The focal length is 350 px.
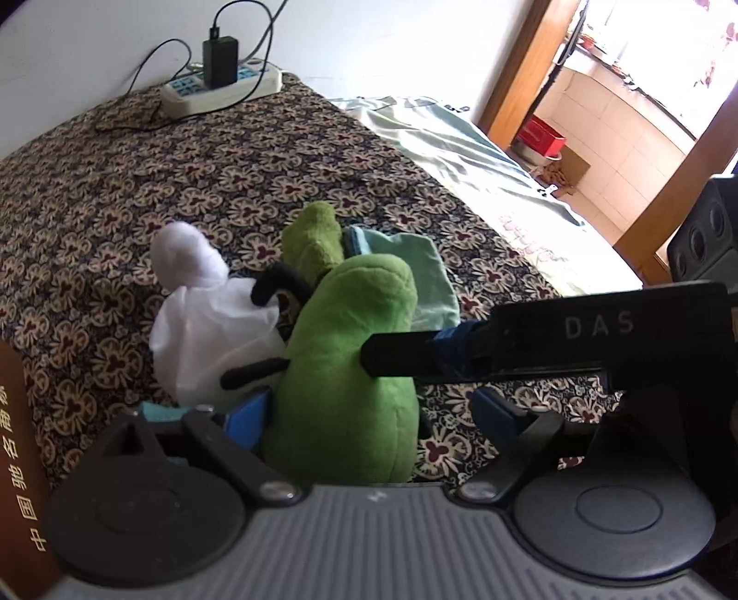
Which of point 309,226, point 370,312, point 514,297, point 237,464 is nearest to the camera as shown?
point 237,464

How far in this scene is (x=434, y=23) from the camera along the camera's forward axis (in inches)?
26.73

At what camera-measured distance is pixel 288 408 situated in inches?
4.96

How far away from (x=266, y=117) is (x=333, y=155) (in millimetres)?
123

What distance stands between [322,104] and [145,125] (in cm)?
24.8

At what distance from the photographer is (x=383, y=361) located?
0.438 feet

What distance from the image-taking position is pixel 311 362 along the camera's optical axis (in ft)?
0.439

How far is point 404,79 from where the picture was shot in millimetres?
805

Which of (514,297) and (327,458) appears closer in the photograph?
(327,458)

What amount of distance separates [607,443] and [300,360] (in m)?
0.115

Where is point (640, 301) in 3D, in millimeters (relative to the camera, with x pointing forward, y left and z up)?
(71, -67, 1)

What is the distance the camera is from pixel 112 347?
182 mm

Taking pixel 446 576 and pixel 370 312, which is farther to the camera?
pixel 370 312

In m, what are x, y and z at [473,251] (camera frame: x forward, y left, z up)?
(0.309, -0.086, 0.051)

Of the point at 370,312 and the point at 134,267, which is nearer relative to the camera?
the point at 370,312

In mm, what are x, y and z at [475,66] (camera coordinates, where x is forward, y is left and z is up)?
(927, -318, 810)

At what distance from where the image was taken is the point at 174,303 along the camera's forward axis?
15.5cm

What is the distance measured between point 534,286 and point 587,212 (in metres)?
2.351

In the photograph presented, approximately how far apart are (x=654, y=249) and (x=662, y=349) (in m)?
1.403

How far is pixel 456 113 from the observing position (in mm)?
788

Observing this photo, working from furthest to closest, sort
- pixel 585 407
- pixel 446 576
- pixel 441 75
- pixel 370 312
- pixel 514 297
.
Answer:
pixel 441 75, pixel 514 297, pixel 585 407, pixel 370 312, pixel 446 576

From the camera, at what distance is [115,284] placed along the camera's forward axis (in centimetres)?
20.6

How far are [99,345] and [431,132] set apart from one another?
2.333 feet
